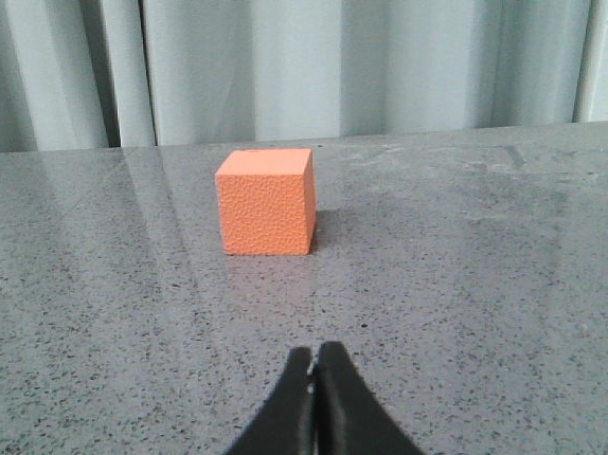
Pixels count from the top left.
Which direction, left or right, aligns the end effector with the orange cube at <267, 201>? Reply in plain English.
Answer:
The orange cube at <267, 201>? left.
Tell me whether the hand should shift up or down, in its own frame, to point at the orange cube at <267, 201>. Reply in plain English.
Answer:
You'd move down.
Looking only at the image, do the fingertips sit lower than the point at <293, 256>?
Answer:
Yes.
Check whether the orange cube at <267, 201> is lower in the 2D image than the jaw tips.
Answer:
No.
